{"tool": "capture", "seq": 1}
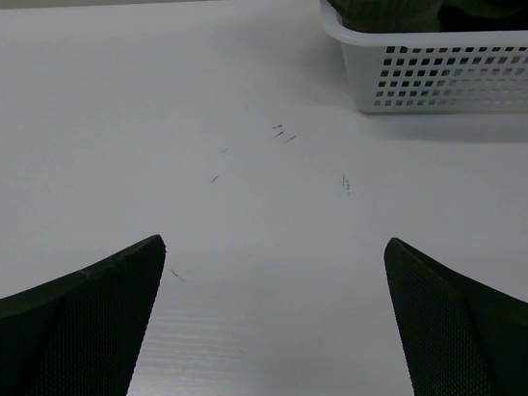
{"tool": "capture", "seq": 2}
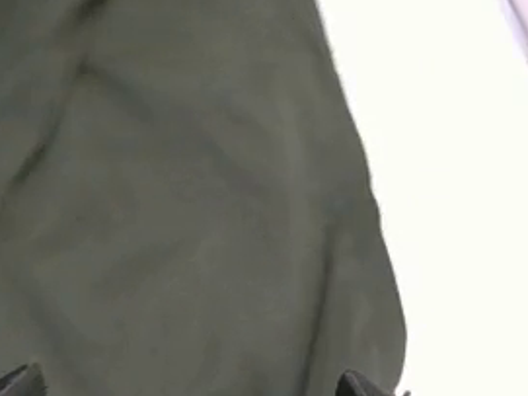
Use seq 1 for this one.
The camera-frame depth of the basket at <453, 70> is thirty-one centimetres.
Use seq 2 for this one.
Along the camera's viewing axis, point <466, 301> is forty-five centimetres out.
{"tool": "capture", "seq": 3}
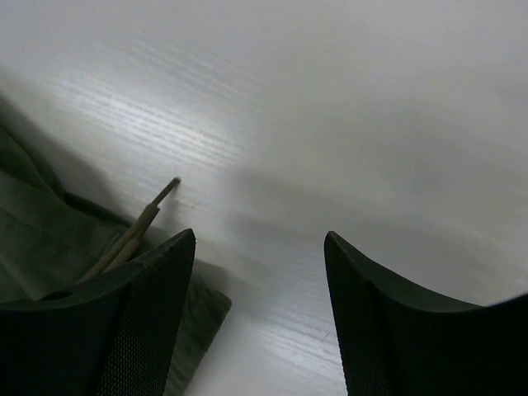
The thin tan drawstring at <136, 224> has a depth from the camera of eighteen centimetres.
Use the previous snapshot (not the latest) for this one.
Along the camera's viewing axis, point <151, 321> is thirty-seven centimetres out.
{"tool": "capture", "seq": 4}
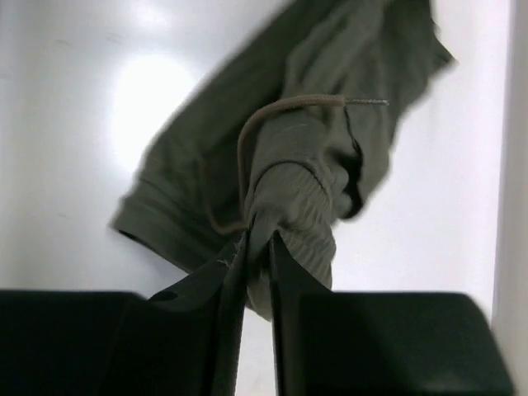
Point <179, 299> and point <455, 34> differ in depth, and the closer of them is point <179, 299>.
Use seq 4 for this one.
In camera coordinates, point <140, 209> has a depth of twenty-eight centimetres.
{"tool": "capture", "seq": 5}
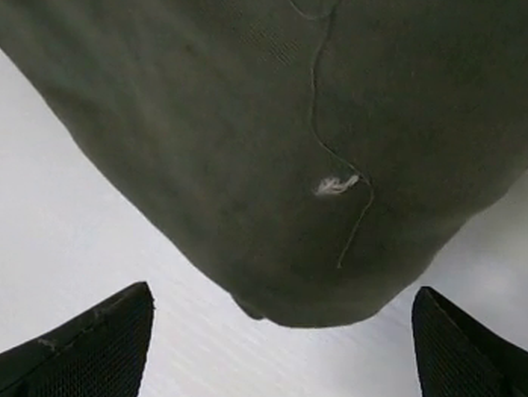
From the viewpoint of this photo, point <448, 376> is eleven centimetres away.
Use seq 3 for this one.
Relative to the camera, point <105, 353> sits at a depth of seven centimetres.
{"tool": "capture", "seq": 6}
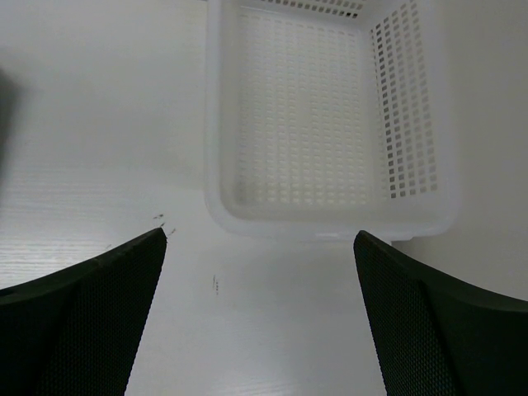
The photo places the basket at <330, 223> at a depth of thirty-two centimetres.
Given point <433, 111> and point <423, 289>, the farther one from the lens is point <433, 111>.
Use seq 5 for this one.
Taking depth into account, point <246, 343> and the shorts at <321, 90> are thirteen centimetres apart.
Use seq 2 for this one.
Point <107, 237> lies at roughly thirty-seven centimetres from the camera.
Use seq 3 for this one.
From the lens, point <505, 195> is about nineteen centimetres away.
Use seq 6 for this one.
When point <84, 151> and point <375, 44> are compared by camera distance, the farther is point <375, 44>.
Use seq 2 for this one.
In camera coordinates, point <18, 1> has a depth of thirty-eight centimetres.
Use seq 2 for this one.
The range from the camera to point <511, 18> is fifty-two centimetres.
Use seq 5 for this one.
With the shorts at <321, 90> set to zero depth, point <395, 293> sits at three centimetres.
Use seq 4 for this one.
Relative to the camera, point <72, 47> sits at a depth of twenty-six centimetres.
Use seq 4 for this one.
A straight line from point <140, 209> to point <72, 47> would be fourteen centimetres long.
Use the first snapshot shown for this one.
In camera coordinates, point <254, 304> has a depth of twenty-seven centimetres.
